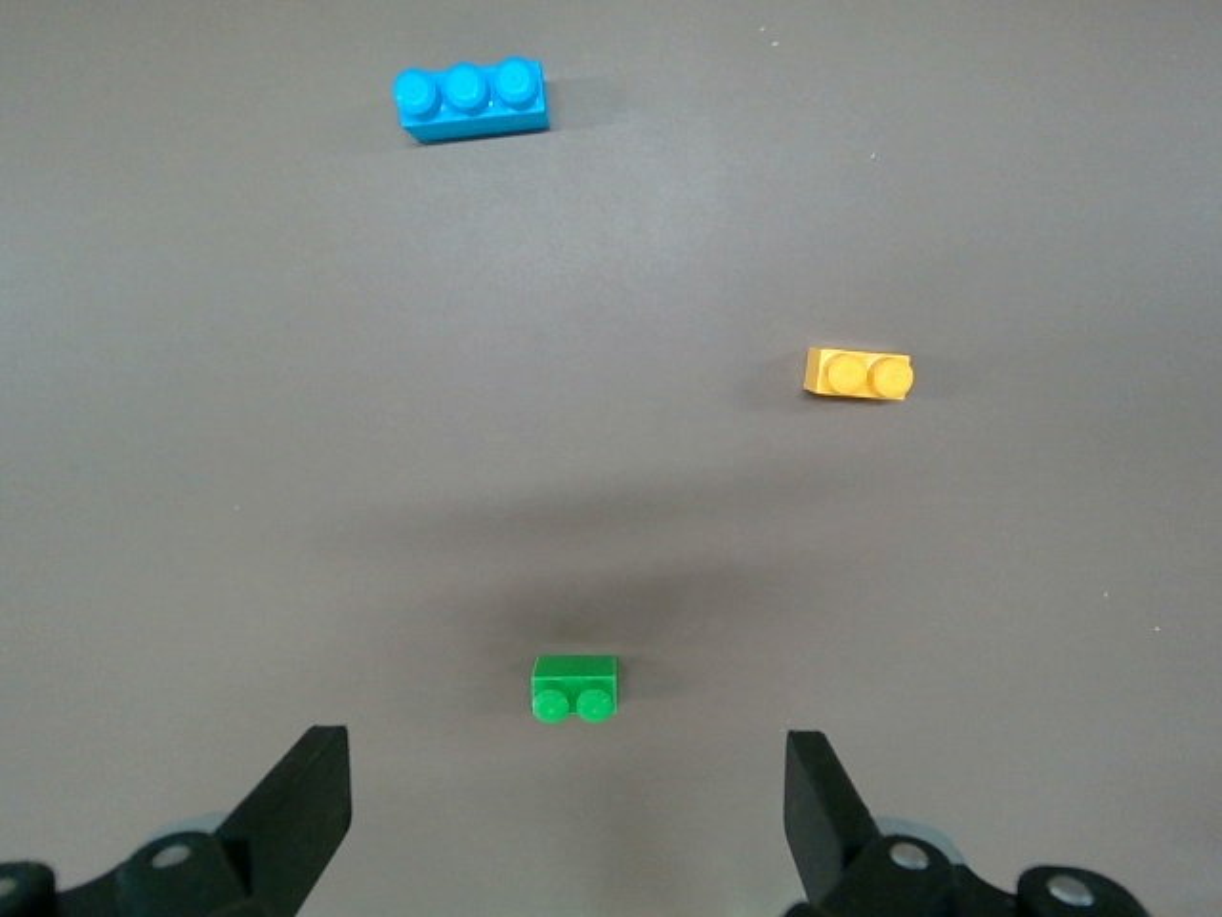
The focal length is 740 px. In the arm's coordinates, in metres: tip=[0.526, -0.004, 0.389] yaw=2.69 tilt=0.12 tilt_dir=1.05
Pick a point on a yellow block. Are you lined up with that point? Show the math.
Yellow block: pixel (846, 373)
Spot straight below the gripper: (607, 440)
Error right in the image ~ 0.163 m
Error up in the image ~ 0.050 m
Image right, in the arm's axes = (cos(yaw), sin(yaw)) = (cos(2.69), sin(2.69)) = (-0.900, 0.436)
Image up, in the arm's axes = (-sin(yaw), cos(yaw)) = (-0.436, -0.900)
Move = error right * image right + error up * image up = 0.163 * (-0.900, 0.436) + 0.050 * (-0.436, -0.900) = (-0.168, 0.026) m
New position = tip + move = (0.526, -0.004) + (-0.168, 0.026) = (0.358, 0.022) m
Length of the move = sqrt((-0.168)**2 + 0.026**2) = 0.170 m
Lined up (within 0.02 m)? 0.170 >= 0.02, so no
